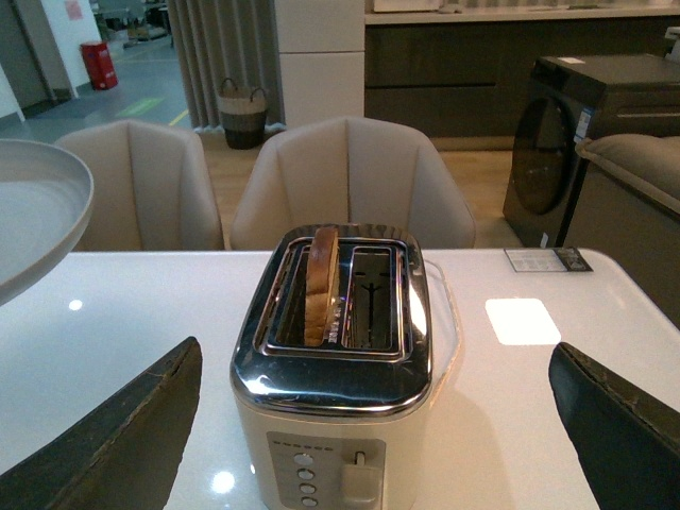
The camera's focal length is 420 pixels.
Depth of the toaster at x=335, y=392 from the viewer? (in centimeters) About 28.3 centimeters.
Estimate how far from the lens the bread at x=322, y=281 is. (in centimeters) 34.5 centimeters, roughly.
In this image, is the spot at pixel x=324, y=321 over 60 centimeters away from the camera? no
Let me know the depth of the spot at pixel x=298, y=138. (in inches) Estimated at 35.1 inches.
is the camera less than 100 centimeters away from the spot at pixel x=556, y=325 yes
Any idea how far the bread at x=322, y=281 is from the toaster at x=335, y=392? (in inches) approx 3.8 inches
